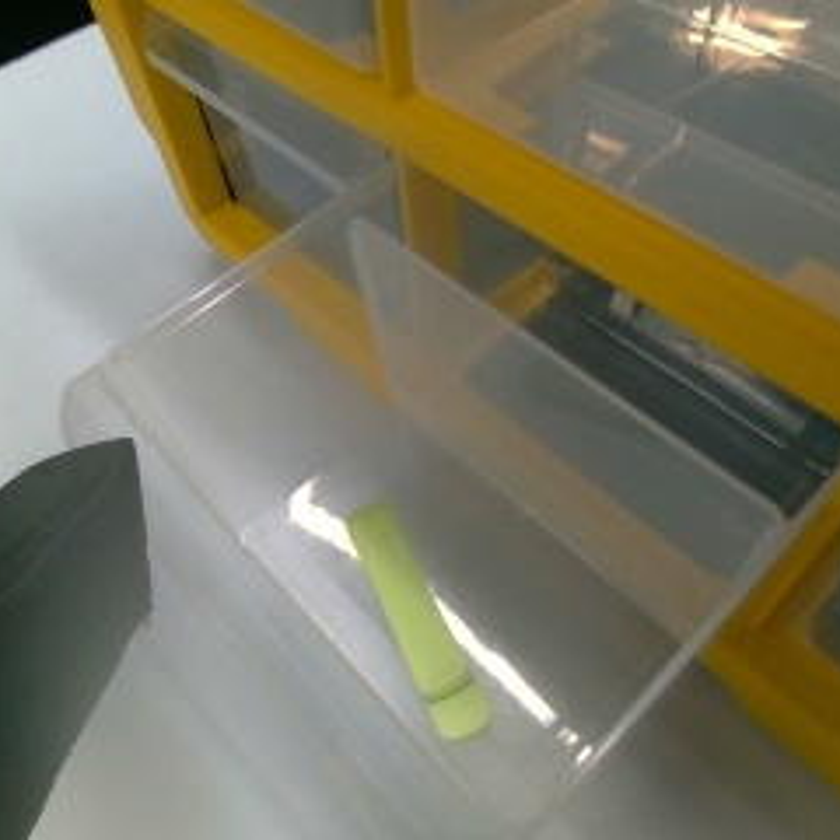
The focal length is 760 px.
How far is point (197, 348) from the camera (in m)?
0.16
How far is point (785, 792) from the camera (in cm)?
18.6
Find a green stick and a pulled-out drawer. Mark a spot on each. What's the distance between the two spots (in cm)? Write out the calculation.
Green stick: pixel (418, 621), depth ~ 18.6 cm
Pulled-out drawer: pixel (386, 698), depth ~ 20.7 cm
Gap in the image plane ~ 2.8 cm
Depth gap = 20.7 - 18.6 = 2.1 cm
Total distance = sqrt(gap in the image plane**2 + depth gap**2) = sqrt(2.8**2 + 2.1**2) = 3.5 cm
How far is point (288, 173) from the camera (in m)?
0.25
